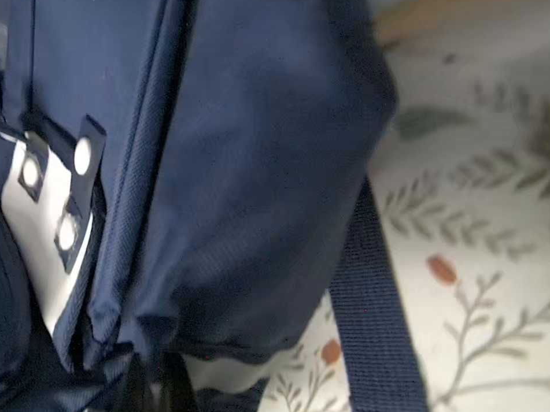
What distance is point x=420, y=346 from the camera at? approx. 6.4 inches
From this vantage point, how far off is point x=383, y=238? approx. 6.5 inches
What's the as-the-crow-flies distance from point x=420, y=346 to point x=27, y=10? approx. 8.4 inches
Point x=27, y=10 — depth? approx. 6.3 inches
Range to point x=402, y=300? approx. 6.5 inches
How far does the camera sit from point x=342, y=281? approx. 6.8 inches
